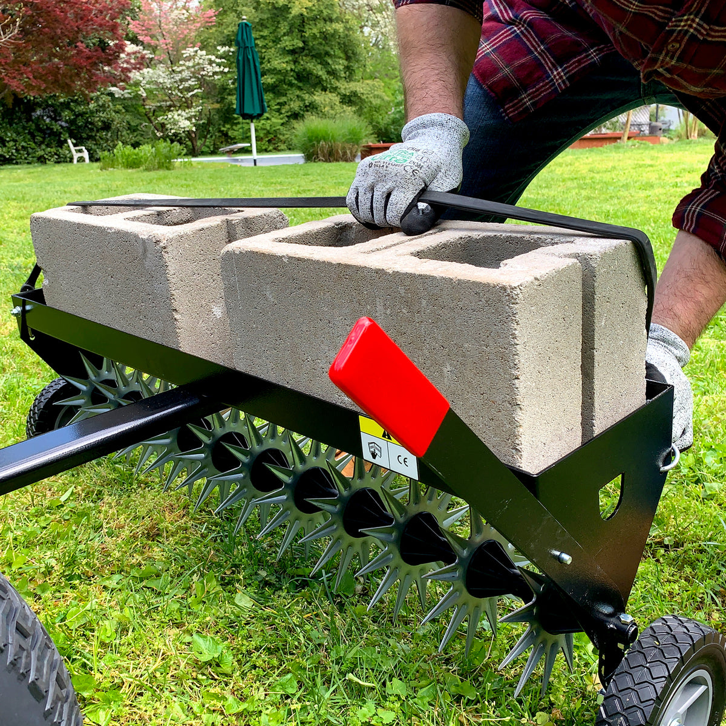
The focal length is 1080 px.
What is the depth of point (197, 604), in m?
1.48
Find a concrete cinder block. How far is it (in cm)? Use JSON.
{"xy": [457, 323], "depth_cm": 110.8}
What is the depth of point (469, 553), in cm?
128.5
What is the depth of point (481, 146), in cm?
178.5
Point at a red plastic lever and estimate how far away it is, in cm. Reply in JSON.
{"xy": [388, 387], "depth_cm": 89.0}
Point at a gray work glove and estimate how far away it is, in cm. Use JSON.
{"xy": [671, 374], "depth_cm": 131.4}
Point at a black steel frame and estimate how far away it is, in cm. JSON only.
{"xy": [340, 431], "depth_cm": 119.8}
